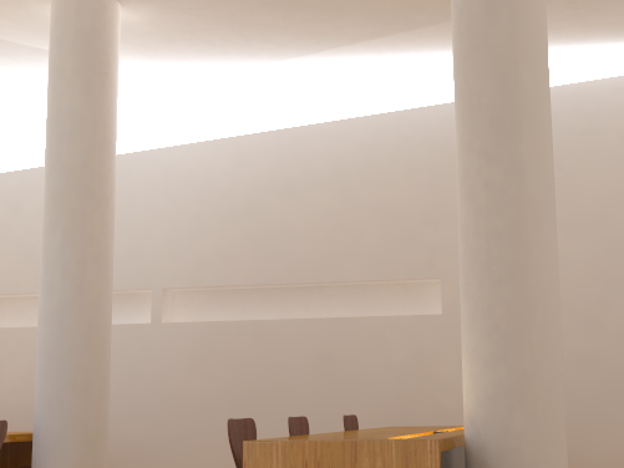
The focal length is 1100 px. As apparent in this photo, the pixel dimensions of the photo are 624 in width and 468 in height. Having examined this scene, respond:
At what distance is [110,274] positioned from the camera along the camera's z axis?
6685 mm

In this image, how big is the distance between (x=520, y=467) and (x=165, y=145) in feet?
16.3

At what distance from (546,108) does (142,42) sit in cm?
376

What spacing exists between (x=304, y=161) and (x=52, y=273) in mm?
2389

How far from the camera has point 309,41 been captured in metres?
7.58

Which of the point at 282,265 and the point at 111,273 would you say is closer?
the point at 111,273

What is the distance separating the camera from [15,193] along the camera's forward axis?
8.82 metres

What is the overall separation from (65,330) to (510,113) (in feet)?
10.1

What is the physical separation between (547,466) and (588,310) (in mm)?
3310

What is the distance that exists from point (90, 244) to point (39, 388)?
878 millimetres

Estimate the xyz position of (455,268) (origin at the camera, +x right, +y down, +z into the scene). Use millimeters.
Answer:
(1024, 244, 7864)

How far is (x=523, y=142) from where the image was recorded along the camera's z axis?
4.65 metres

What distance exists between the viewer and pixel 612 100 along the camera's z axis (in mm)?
7763

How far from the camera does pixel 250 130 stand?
8543 millimetres

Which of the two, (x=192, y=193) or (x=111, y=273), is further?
(x=192, y=193)

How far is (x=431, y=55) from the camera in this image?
7896mm

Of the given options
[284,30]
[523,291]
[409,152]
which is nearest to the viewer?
[523,291]

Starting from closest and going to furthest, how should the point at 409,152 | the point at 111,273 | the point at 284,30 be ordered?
the point at 111,273 < the point at 284,30 < the point at 409,152

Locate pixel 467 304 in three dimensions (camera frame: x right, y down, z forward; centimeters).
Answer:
(66, 30, 466)

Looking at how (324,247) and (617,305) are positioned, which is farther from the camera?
(324,247)

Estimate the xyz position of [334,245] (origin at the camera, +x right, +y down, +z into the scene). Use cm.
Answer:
(17, 9, 811)

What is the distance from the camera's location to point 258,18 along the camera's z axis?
716 cm

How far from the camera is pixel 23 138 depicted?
902 cm
